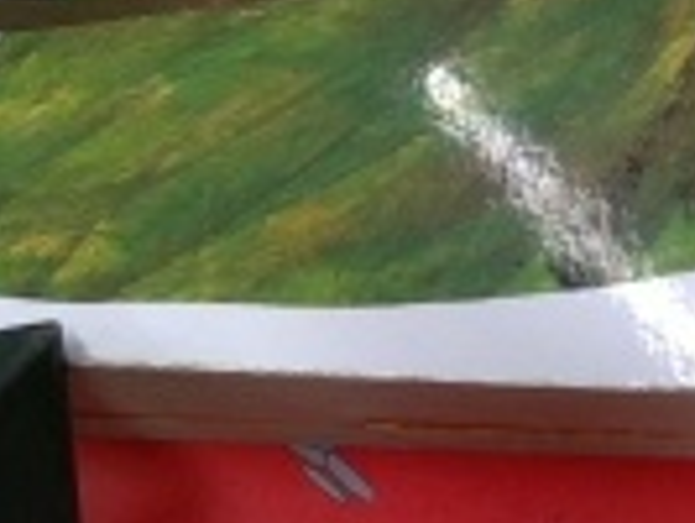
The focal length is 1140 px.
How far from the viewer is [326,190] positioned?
9.0 cm

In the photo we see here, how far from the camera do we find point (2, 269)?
89mm

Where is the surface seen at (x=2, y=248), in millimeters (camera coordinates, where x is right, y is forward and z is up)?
(-26, 90, 1)

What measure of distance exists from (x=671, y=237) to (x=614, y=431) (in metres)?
0.017

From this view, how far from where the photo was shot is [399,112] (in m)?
0.094

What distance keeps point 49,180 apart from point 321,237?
0.073 ft

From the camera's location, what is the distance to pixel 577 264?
84 millimetres

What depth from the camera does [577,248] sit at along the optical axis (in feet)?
0.279

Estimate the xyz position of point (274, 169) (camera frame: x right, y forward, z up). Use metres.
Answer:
(-0.005, 0.092, 0.007)

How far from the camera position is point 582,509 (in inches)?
3.77

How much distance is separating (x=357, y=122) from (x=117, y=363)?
0.027 m

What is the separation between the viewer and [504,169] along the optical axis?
0.090 m

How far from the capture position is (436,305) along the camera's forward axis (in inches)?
3.30

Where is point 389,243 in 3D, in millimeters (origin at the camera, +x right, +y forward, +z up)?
(3, 87, 1)

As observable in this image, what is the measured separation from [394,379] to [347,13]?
0.118 feet

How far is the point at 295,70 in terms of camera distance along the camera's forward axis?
97 millimetres

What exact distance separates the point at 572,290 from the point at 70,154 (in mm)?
41
